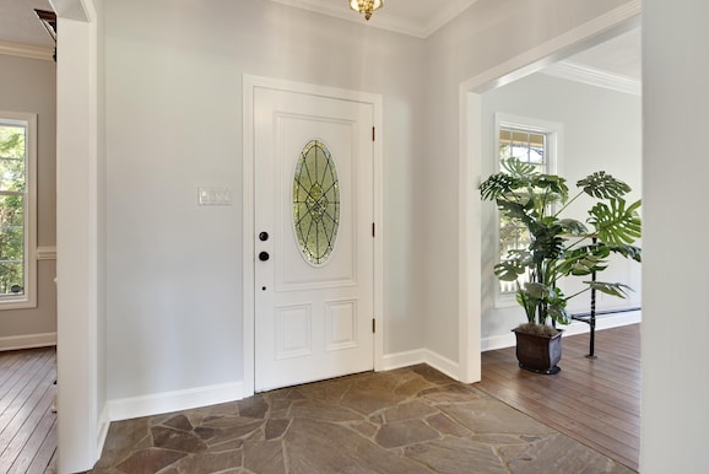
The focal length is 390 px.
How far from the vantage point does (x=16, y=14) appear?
10.4 feet

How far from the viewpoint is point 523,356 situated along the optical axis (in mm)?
3358

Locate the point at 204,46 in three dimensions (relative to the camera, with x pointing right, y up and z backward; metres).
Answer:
(-1.03, 1.30, -2.62)

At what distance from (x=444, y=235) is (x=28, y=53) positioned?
14.1ft

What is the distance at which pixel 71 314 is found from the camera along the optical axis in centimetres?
191

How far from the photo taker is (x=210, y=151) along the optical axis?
8.68 feet

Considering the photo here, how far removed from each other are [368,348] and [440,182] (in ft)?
4.95

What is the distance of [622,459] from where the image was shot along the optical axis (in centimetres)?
209

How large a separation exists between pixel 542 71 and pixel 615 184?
65.6 inches

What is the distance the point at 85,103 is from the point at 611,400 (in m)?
3.75

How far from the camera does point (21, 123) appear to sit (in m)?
3.79

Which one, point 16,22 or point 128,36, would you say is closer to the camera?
point 128,36

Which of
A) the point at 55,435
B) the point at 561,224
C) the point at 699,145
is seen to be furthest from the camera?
the point at 561,224

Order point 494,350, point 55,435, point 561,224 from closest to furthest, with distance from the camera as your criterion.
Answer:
1. point 55,435
2. point 561,224
3. point 494,350

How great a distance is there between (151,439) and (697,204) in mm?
2678

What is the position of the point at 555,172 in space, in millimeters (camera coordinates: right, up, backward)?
(2203, 710, -4270)

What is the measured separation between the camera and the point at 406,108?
3.35 meters

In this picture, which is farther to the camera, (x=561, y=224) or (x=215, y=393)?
(x=561, y=224)

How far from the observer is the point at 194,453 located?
213 centimetres

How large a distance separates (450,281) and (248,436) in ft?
6.05

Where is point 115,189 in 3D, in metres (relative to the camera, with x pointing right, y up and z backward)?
(-1.50, 0.30, -2.43)

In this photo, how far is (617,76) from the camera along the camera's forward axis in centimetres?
440
